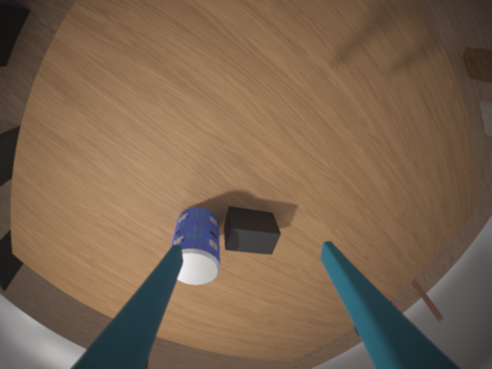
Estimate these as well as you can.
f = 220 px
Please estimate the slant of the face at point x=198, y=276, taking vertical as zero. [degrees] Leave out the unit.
90
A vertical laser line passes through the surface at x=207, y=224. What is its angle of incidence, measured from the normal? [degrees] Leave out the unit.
90
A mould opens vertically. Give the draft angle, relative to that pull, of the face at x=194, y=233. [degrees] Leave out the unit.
0
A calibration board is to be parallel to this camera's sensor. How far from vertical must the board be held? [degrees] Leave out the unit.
63
